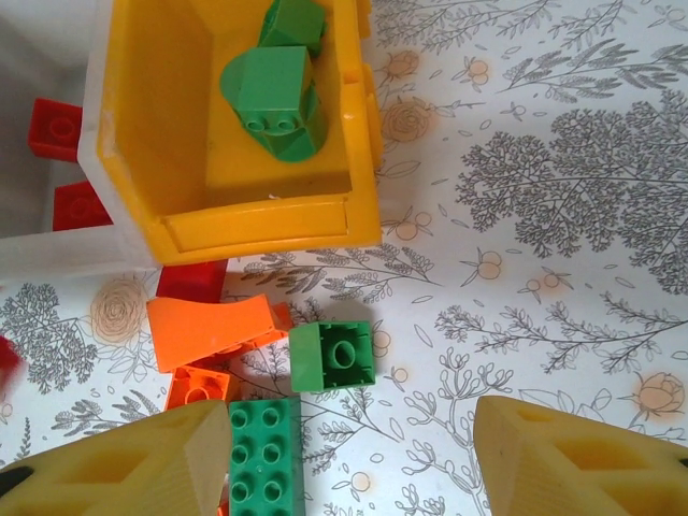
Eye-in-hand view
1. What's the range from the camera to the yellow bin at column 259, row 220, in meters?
0.20 meters
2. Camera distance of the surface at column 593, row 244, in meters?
0.21 meters
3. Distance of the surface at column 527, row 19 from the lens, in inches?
10 inches
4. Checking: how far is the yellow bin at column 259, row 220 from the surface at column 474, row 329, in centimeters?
12 centimeters
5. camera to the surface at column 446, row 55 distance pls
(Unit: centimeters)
25 centimeters
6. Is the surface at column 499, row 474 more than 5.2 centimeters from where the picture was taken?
yes
